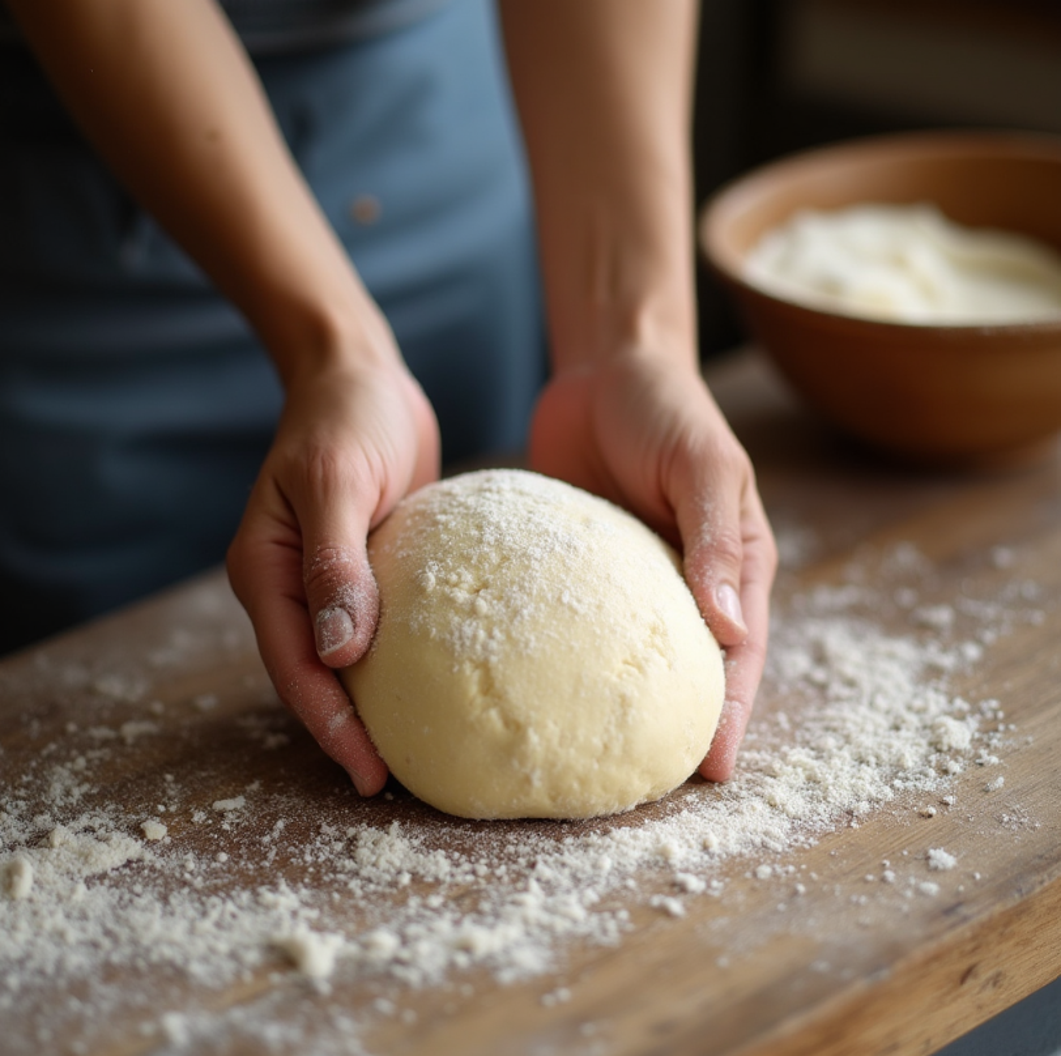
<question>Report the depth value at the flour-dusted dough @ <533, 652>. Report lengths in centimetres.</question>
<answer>74 centimetres</answer>
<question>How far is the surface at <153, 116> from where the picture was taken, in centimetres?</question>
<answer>83 centimetres</answer>
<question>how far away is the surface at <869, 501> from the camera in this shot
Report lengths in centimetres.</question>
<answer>102 centimetres</answer>
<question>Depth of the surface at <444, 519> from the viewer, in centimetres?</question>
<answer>79 centimetres</answer>
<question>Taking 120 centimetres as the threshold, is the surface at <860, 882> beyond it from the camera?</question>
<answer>no</answer>
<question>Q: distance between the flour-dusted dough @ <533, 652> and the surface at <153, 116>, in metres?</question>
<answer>0.30 metres</answer>
